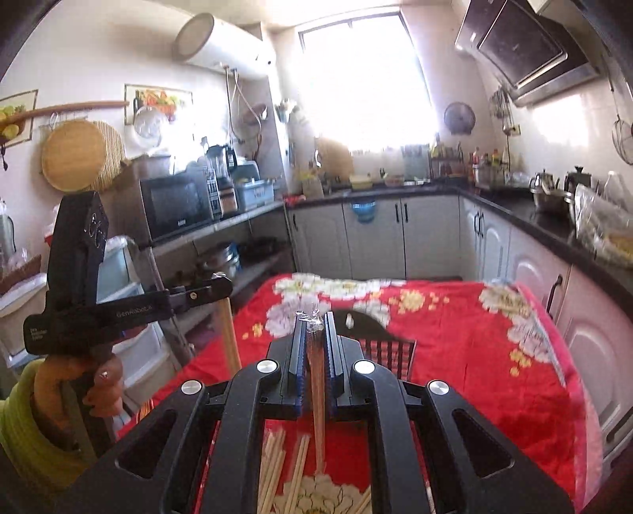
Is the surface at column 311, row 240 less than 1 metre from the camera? No
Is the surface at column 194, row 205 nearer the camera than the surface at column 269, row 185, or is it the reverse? The surface at column 194, row 205
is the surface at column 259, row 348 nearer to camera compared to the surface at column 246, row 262 Yes
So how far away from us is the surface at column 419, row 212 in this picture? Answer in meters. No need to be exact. 1.5 metres
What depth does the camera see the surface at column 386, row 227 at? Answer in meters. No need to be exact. 1.6 metres
